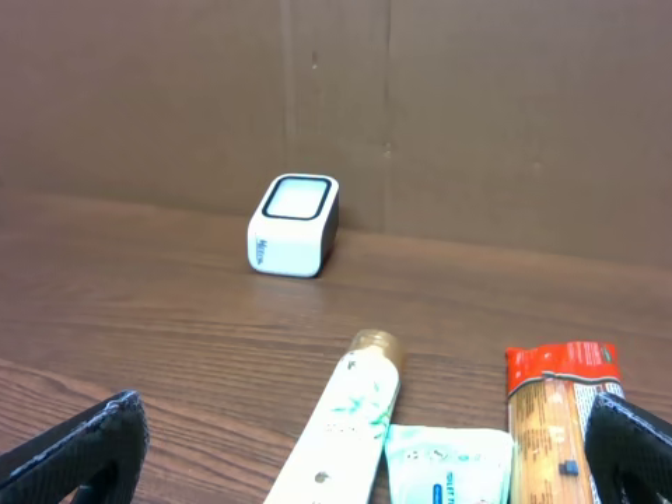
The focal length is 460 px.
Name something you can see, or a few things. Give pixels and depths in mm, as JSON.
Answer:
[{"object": "tube", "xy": [339, 419], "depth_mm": 282}]

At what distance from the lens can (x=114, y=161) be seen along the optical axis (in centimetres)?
78.7

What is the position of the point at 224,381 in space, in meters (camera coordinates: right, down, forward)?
(-0.090, 0.106, 0.378)

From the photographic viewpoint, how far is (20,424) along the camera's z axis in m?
0.34

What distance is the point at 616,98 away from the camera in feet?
1.60

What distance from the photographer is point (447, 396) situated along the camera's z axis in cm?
35.3

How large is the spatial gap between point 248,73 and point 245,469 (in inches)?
20.32

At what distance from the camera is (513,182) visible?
1.859ft

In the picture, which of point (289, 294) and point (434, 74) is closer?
point (289, 294)

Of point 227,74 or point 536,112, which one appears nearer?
point 536,112

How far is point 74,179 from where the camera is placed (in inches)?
32.96

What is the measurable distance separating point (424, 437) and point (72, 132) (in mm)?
781

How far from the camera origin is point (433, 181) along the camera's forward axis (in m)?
0.60

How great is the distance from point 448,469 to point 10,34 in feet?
2.95

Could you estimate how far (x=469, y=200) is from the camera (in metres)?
0.60

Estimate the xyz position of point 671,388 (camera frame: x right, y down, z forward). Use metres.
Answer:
(0.271, 0.110, 0.348)

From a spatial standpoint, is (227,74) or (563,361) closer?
(563,361)

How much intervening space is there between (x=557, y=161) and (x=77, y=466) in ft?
1.89
